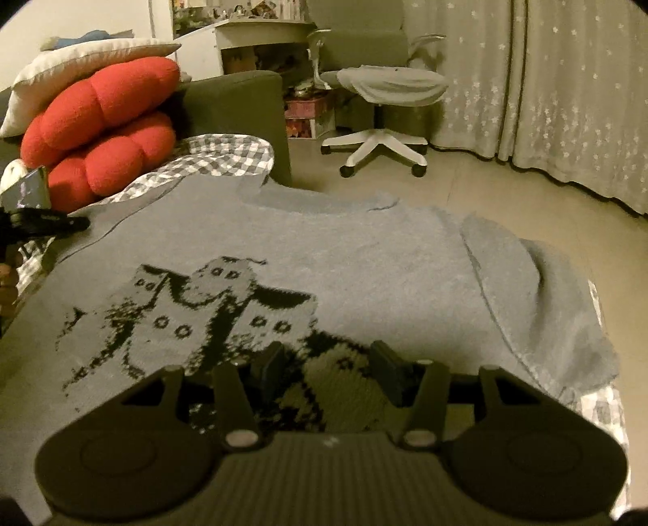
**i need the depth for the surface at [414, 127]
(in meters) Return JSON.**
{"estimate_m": 1.489}

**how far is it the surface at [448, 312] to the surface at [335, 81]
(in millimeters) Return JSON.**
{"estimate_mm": 1241}

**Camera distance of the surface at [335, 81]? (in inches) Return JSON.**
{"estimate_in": 42.5}

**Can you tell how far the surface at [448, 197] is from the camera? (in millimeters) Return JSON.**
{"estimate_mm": 1151}

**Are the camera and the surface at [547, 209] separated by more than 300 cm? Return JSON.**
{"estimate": false}

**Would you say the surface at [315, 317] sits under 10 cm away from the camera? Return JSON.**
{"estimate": false}

